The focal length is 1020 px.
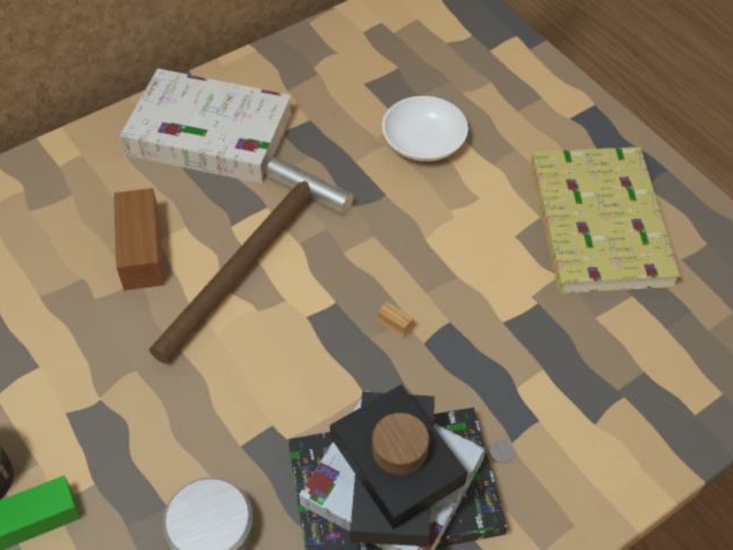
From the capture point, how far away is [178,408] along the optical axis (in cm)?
107.5

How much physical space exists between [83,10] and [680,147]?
1.668 meters

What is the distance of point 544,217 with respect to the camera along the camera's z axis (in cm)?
121.5

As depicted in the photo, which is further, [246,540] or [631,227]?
[631,227]

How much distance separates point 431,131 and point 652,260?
0.331m

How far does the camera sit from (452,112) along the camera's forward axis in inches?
51.31

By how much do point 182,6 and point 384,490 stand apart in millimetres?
730

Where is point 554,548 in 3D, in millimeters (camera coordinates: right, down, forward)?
(184, 267, 986)

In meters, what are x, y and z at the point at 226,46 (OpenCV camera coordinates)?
(-0.195, -0.319, 1.423)

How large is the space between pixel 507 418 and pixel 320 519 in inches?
8.99

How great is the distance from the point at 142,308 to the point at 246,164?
22.0cm

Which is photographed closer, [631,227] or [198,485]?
[198,485]

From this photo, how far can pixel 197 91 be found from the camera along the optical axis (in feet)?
4.274

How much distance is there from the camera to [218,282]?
113.9cm

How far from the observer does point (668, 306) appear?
115.3 centimetres

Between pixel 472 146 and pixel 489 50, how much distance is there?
0.598 ft

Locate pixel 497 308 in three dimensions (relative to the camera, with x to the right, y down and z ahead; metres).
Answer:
(0.149, 0.038, 1.150)

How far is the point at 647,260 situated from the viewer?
3.820ft

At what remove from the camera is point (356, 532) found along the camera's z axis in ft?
3.025

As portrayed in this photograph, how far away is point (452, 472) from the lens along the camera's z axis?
924 mm
